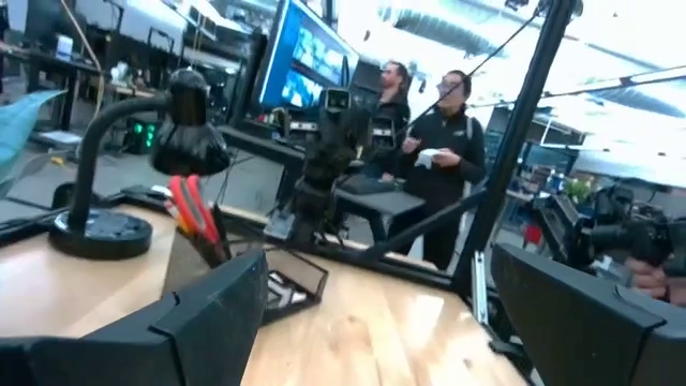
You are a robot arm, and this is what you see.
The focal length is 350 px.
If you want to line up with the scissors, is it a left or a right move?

left

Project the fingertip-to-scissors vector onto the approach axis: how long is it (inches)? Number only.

10.5

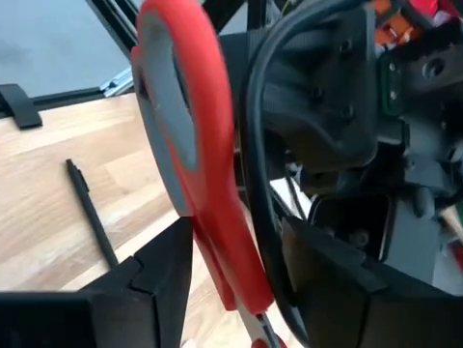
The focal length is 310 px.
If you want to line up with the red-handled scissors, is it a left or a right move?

left

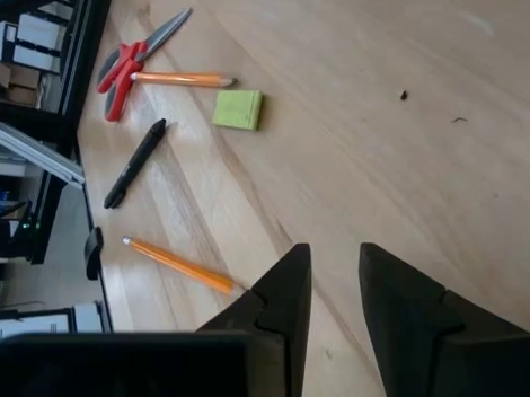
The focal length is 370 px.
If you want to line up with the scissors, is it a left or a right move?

left

